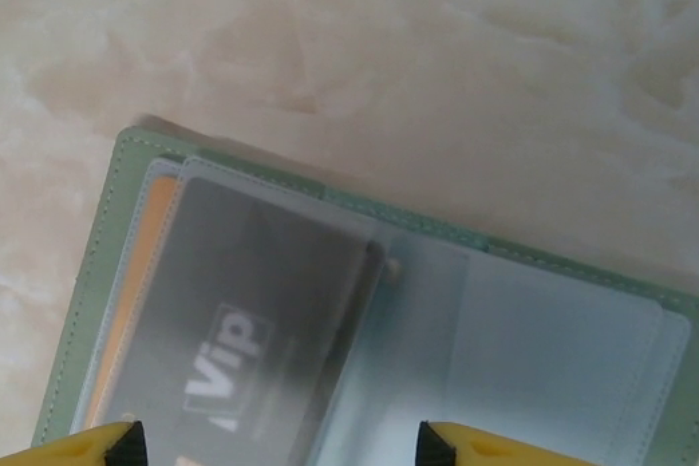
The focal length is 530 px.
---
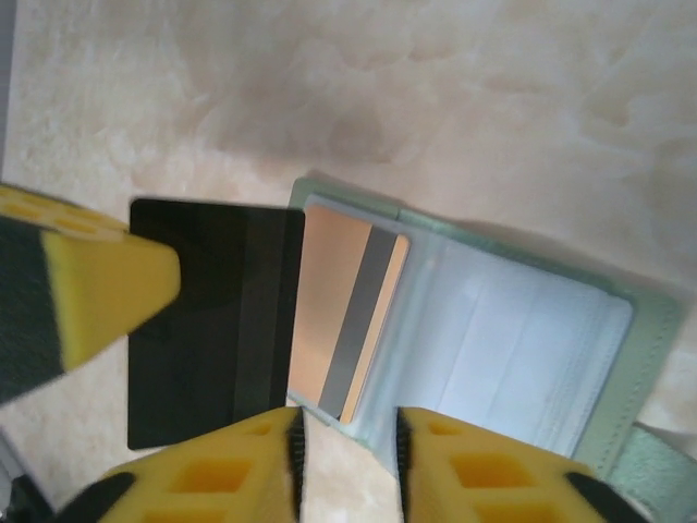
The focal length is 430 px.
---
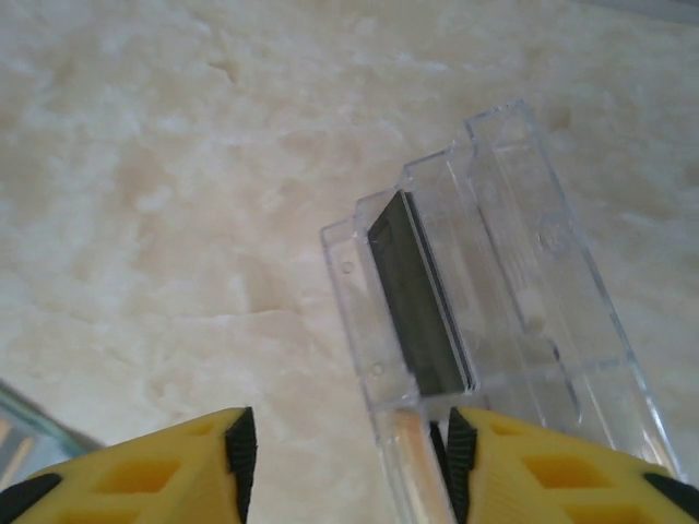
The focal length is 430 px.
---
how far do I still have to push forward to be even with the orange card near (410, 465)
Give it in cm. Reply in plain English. The orange card near (410, 465) is 9.2 centimeters ahead.
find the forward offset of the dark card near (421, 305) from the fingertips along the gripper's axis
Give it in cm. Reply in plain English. Close to 8.7 centimeters.
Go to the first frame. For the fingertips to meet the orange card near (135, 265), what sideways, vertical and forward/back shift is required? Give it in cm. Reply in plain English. Move 3.9 centimeters left, 0.6 centimeters up and 6.0 centimeters forward.
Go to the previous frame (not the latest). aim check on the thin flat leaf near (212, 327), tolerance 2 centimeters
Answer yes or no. No
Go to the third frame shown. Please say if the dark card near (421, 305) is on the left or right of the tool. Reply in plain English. I'd say right.
